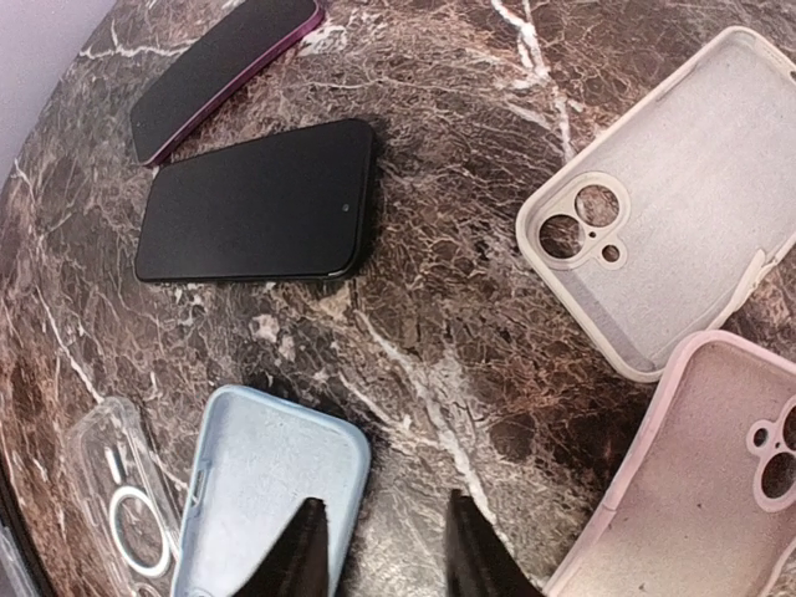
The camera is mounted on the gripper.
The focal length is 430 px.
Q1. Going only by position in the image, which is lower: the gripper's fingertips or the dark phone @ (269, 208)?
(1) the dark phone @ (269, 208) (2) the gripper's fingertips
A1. (2)

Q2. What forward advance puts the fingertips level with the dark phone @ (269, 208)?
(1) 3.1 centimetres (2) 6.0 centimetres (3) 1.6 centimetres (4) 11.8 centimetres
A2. (4)

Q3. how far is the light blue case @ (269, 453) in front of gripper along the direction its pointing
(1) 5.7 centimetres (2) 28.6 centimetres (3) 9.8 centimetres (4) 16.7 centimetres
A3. (1)

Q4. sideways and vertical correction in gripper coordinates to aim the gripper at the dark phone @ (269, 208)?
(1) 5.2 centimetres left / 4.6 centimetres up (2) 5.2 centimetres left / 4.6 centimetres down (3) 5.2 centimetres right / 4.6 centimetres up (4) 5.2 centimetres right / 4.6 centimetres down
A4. (1)

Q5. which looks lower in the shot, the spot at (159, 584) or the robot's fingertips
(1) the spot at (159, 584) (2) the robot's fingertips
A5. (1)

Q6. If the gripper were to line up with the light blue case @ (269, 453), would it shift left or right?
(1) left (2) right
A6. (1)

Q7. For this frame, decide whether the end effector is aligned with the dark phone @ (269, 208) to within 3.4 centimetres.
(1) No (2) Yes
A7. (1)

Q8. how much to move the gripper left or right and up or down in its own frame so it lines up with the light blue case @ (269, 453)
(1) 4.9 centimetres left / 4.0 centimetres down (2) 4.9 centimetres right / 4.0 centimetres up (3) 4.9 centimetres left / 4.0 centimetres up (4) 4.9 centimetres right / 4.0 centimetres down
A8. (1)

